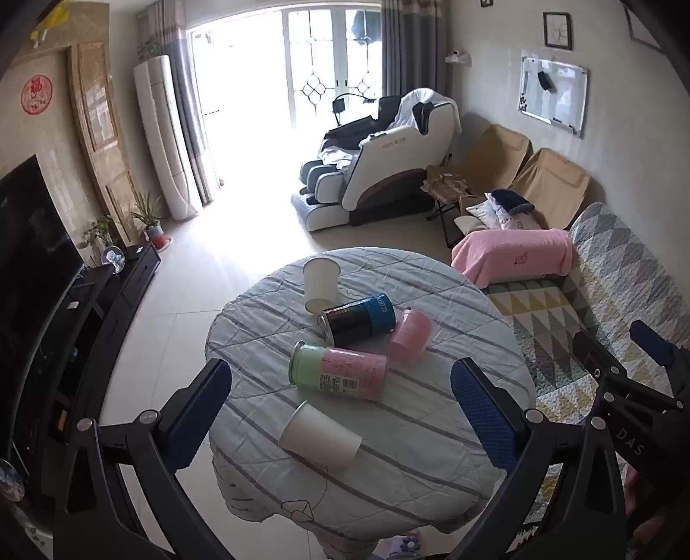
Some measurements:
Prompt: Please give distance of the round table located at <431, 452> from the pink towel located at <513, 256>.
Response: 89.1cm.

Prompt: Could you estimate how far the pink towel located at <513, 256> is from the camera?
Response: 88.9cm.

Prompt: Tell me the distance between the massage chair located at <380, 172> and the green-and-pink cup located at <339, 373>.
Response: 167.2cm.

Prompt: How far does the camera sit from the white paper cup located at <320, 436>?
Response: 27.4cm.

